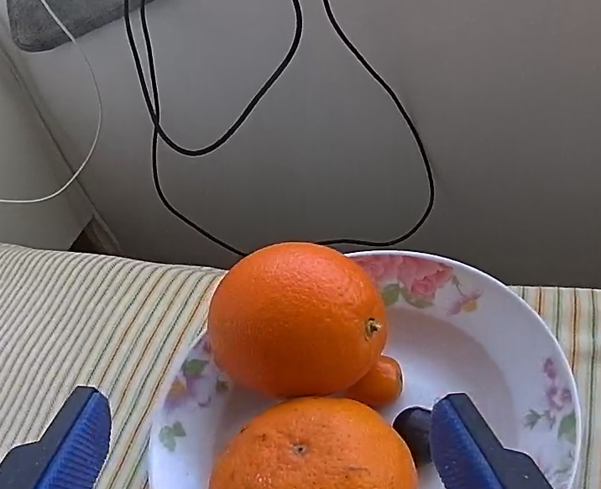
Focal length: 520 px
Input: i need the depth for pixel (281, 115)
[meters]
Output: Approximately 0.445 m.
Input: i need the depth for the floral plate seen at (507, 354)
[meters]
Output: Approximately 0.205 m.
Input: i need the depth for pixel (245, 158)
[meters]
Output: Approximately 0.493 m.
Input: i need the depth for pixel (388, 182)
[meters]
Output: Approximately 0.465 m.
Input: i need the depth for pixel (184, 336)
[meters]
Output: Approximately 0.289 m.
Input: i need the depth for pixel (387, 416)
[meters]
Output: Approximately 0.217 m.
